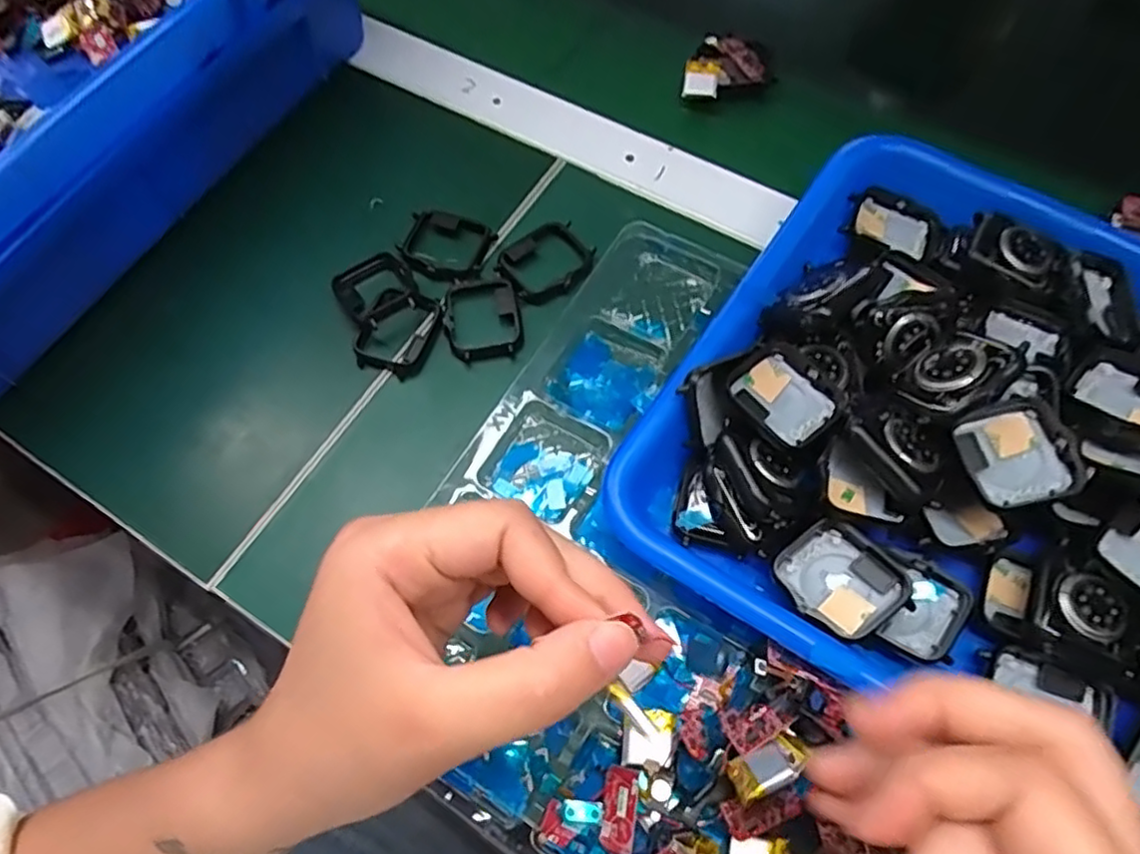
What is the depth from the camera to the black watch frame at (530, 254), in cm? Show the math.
Edge pixels: (515, 293), (580, 238)
True size across the view ≈ 4.4 cm
Size in pixels = √((580 − 515)² + (293 − 238)²) = 85 px
Focal length ≈ 670 px
Distance from the camera = focal length × true size ÷ size in pixels = 670 × 4.4 ÷ 85 = 34.7 cm
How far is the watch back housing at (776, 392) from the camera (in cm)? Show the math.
Edge pixels: (745, 364), (822, 435)
True size across the view ≈ 4.2 cm
Size in pixels = √((822 − 745)² + (435 − 364)²) = 105 px
Distance from the camera = focal length × true size ÷ size in pixels = 670 × 4.2 ÷ 105 = 26.8 cm
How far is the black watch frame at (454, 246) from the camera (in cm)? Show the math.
Edge pixels: (408, 231), (480, 269)
True size across the view ≈ 4.3 cm
Size in pixels = √((480 − 408)² + (269 − 231)²) = 81 px
Distance from the camera = focal length × true size ÷ size in pixels = 670 × 4.3 ÷ 81 = 35.6 cm
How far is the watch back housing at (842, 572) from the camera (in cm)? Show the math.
Edge pixels: (797, 537), (883, 624)
True size across the view ≈ 4.6 cm
Size in pixels = √((883 − 797)² + (624 − 537)²) = 122 px
Distance from the camera = focal length × true size ÷ size in pixels = 670 × 4.6 ÷ 122 = 25.3 cm
